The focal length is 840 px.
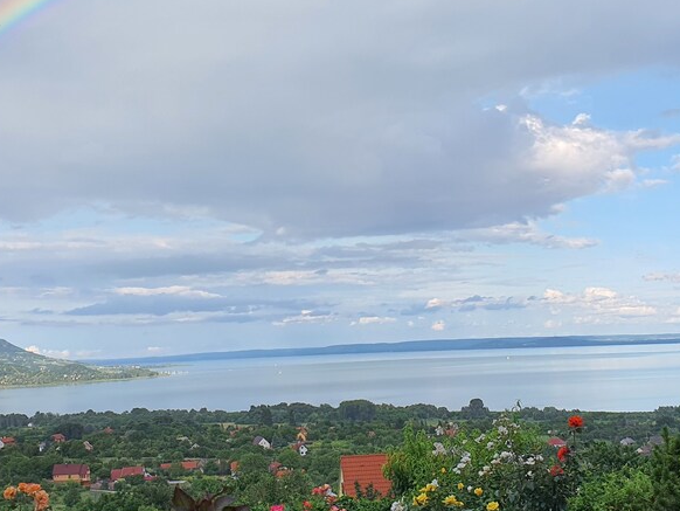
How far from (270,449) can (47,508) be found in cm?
1073

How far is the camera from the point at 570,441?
5919 mm

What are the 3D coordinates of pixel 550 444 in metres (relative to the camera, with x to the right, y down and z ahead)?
(1.51, 1.34, 6.06)

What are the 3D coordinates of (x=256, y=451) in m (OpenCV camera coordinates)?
(-1.50, 3.57, 15.96)

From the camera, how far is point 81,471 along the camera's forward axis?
481 inches

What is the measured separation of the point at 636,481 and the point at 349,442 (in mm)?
11161

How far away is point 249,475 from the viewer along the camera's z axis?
10108 mm

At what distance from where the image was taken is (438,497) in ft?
20.5

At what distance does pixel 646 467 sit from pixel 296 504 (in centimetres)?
287

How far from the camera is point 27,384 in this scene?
64232 millimetres

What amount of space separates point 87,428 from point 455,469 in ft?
66.1

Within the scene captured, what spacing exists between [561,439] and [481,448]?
3.35 ft

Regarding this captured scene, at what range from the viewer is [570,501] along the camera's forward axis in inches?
235

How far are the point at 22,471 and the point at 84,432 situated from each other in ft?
36.4

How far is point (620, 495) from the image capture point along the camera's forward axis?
6.41 m

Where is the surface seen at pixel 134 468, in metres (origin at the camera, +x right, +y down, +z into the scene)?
(-2.99, 3.09, 12.88)

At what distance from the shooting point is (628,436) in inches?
361

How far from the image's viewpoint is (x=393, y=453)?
427 inches
